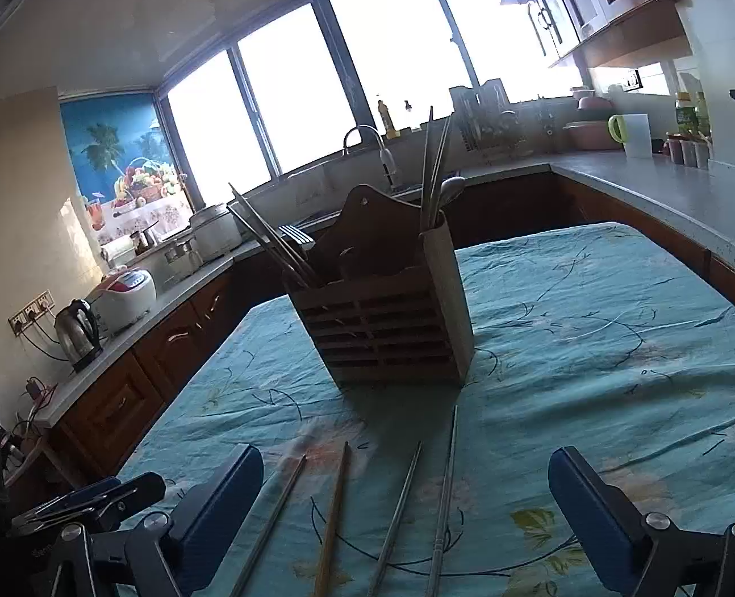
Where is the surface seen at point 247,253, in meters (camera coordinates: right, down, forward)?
(-0.559, -0.222, 1.567)

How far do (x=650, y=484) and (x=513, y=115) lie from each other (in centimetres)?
159.2

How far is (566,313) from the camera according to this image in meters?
0.331

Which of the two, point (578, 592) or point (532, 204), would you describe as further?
point (532, 204)

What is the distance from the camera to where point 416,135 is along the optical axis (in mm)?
1676

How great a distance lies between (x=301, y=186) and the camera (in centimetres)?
193.7

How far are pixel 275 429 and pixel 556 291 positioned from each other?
35.9cm

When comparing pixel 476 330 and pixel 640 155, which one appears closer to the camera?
pixel 476 330

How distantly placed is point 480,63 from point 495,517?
209.3 cm

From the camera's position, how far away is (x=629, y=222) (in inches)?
21.61

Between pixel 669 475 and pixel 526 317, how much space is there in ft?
0.783

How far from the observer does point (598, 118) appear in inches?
47.21

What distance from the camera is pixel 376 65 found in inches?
67.61

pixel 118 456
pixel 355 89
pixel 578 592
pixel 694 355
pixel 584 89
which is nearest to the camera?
pixel 578 592

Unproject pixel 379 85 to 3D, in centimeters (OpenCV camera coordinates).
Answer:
(3.4, -124.7, 176.7)

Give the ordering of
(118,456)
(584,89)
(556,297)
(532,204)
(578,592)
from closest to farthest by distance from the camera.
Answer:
(578,592) → (556,297) → (118,456) → (532,204) → (584,89)

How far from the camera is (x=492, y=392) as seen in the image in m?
0.272

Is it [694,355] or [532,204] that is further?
[532,204]

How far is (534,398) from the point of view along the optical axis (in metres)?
0.246

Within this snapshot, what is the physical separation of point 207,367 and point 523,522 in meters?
0.555

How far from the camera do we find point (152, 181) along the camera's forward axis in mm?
1941

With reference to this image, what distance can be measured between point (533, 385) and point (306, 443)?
20.8 cm

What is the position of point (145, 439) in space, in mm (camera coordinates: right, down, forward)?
(-338, 192, 412)
